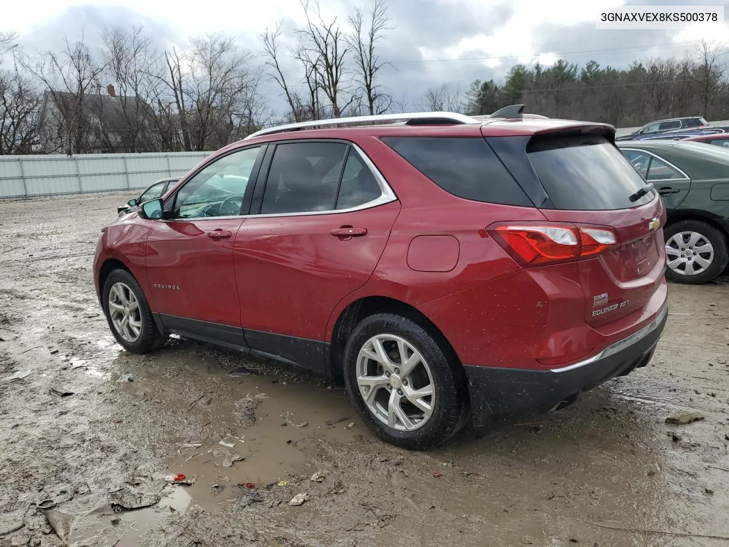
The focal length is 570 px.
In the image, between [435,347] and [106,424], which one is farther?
[106,424]

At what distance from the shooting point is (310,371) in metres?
4.62

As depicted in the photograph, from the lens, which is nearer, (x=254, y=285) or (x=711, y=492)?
(x=711, y=492)

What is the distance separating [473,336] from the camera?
9.35 ft

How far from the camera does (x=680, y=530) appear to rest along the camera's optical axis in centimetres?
253

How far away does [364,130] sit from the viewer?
138 inches

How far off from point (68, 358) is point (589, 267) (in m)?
4.54

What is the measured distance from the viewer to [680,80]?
53375mm

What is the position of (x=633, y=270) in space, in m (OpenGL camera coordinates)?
(1.40, 0.02, -2.98)

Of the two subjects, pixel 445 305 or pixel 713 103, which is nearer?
pixel 445 305

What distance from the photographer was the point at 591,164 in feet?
10.2

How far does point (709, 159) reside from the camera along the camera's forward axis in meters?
6.36

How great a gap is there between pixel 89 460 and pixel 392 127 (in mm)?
2651

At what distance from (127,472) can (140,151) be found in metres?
46.3

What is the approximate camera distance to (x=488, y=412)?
116 inches

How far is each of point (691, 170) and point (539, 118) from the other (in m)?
4.01

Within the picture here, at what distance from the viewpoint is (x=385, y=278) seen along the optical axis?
3.07m

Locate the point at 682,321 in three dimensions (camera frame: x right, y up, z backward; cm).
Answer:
(296, -45, -537)

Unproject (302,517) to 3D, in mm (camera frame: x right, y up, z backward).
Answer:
(-296, -1167, -2750)

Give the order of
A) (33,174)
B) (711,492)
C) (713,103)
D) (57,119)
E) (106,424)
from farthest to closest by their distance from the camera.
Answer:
(713,103) → (57,119) → (33,174) → (106,424) → (711,492)

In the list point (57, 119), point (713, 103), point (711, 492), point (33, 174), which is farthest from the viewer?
point (713, 103)

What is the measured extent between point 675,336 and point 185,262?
13.6 ft

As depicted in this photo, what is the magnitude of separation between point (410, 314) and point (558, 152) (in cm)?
115
